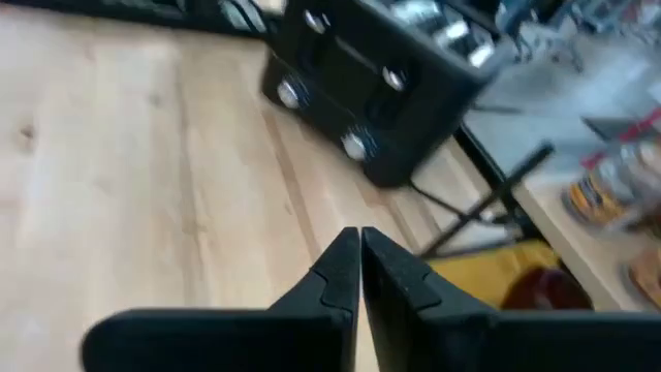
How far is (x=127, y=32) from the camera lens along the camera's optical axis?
0.429 metres

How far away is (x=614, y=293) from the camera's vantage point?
0.206 metres

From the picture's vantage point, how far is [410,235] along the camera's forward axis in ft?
1.255

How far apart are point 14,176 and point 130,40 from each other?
0.764 ft

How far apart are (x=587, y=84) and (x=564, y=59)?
0.378 meters

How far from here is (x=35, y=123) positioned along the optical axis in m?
0.305

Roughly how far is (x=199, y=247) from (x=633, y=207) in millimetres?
323

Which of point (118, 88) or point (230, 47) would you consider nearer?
point (118, 88)

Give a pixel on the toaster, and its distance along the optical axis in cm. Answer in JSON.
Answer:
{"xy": [382, 72], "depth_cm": 33.6}

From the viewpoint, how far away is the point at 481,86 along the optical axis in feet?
1.077

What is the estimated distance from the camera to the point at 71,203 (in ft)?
0.892

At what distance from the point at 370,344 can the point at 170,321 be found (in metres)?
0.285

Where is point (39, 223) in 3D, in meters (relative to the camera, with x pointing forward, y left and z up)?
(0.254, 0.222, -0.030)

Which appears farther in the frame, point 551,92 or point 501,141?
point 551,92

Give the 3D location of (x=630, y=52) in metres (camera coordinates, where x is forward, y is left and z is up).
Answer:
(4.059, -3.697, 1.627)

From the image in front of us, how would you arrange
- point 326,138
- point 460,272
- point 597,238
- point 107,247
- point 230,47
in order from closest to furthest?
point 597,238
point 107,247
point 460,272
point 326,138
point 230,47

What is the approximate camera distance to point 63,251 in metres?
0.248

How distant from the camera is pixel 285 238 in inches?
12.69
